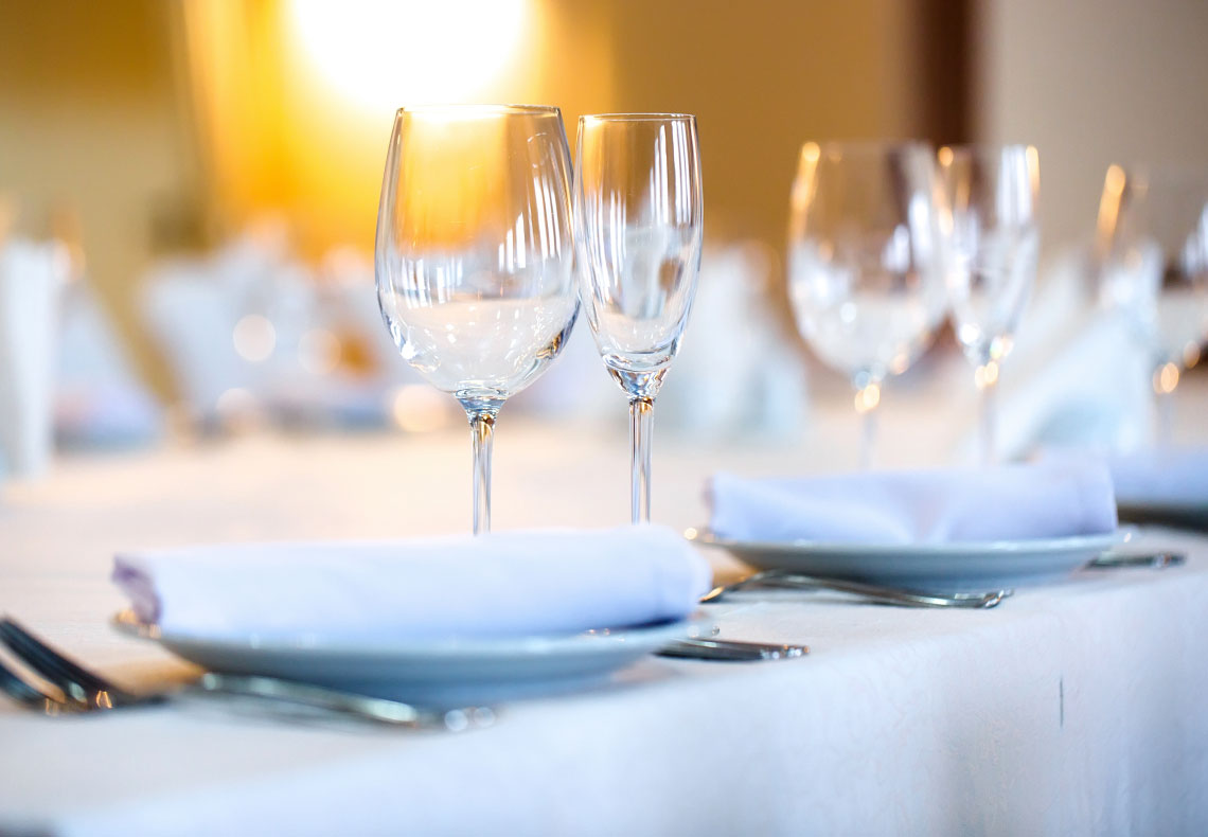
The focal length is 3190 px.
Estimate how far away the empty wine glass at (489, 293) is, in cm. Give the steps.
Opposite edges: (471, 107), (487, 531)
True span ≈ 17.0 cm
Span in pixels = sqrt((487 - 471)^2 + (531 - 107)^2) = 424 px
Depth = focal length * true span / span in pixels = 3190 * 17.0 / 424 = 127.9 cm
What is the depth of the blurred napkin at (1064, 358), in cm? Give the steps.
Opposite edges: (1073, 254), (1073, 448)
True span ≈ 13.3 cm
Span in pixels = 448 - 254 = 194 px
Depth = focal length * true span / span in pixels = 3190 * 13.3 / 194 = 218.7 cm
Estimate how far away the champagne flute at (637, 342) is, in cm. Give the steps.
Opposite edges: (637, 112), (637, 522)
True span ≈ 16.6 cm
Span in pixels = 522 - 112 = 410 px
Depth = focal length * true span / span in pixels = 3190 * 16.6 / 410 = 129.2 cm
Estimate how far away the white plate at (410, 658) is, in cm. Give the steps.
Opposite edges: (109, 622), (707, 629)
True span ≈ 21.8 cm
Span in pixels = sqrt((707 - 109)^2 + (629 - 622)^2) = 598 px
Depth = focal length * true span / span in pixels = 3190 * 21.8 / 598 = 116.3 cm
